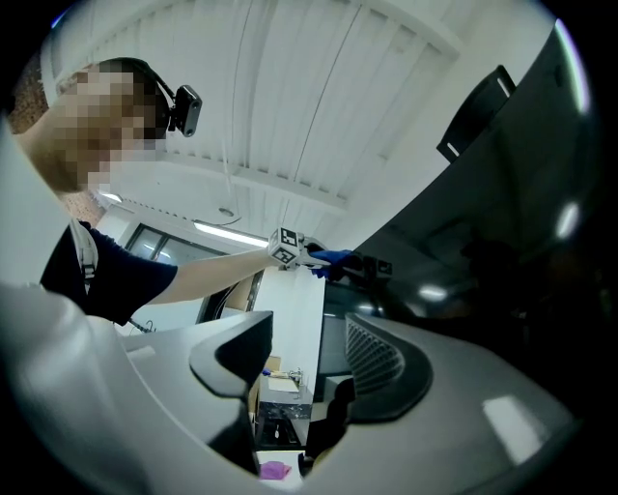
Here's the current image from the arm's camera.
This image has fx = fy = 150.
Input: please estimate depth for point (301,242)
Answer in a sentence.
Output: From the lens, point (301,242) is about 43 cm away.
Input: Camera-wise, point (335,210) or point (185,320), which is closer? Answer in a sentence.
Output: Between point (335,210) and point (185,320), the one that comes first in depth is point (335,210).
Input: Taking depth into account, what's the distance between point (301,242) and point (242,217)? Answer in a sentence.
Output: The direct distance between point (301,242) and point (242,217) works out to 215 cm.
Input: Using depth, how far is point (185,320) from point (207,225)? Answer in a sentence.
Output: A string stretched from point (185,320) to point (207,225) would measure 192 cm.
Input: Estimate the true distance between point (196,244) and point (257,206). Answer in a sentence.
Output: Measured in 3D, the distance from point (196,244) to point (257,206) is 200 cm.
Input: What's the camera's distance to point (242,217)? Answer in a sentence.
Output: From the look of it, point (242,217) is 225 cm from the camera.
